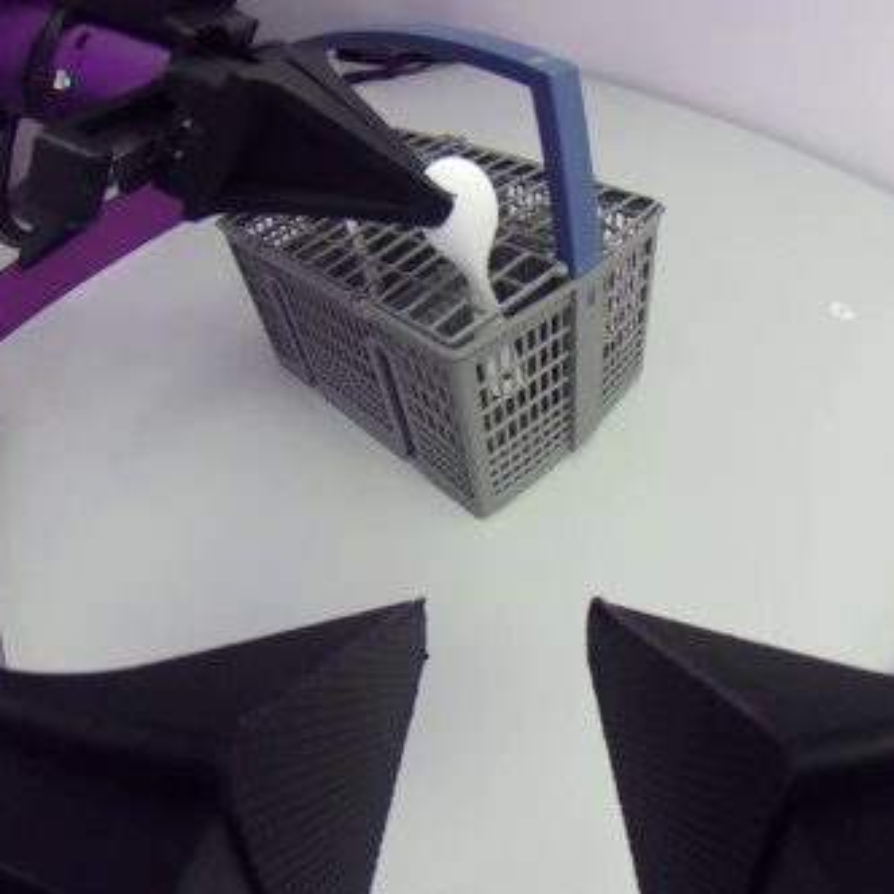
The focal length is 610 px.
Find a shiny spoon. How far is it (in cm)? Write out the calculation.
Pixel: (461, 208)
Edge pixels: (426, 236), (494, 236)
Apparent span = 494 − 426 = 68 px
Real span ≈ 2.3 cm
Distance from the camera = focal length × real span / apparent span = 610 × 2.3 / 68 = 20.6 cm
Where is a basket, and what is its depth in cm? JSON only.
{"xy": [488, 378], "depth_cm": 24.7}
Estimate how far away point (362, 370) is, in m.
0.302
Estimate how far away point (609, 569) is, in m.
0.293
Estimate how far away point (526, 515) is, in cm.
31.8
